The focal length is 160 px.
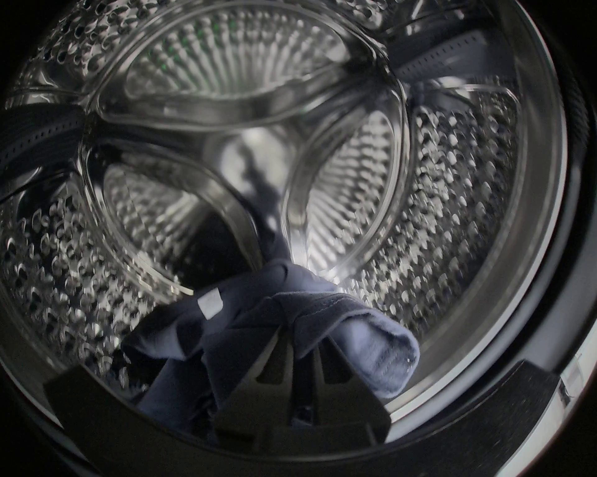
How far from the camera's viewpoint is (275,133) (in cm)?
15.3

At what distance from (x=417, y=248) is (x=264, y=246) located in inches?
9.15

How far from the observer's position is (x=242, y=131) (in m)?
0.14

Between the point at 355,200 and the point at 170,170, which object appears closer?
the point at 170,170

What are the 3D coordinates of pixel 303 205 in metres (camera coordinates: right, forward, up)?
(0.006, 0.202, 0.042)

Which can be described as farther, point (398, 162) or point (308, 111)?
point (398, 162)

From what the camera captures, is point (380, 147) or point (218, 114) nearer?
point (218, 114)

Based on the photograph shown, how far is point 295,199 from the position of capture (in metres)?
0.20

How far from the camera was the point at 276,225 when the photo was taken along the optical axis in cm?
20.1

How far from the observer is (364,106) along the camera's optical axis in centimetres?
17.4

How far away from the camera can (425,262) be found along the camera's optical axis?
0.20 meters

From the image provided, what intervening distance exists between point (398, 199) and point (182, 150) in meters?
0.33

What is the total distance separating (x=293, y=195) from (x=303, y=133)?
0.240 feet

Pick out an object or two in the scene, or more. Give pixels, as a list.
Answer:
- navy garment (367, 347)

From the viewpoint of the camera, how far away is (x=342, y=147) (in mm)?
193

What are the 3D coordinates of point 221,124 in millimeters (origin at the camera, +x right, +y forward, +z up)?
(-79, 135, 117)

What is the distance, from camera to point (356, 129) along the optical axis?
19.0 cm

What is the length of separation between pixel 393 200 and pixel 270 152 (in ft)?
0.74
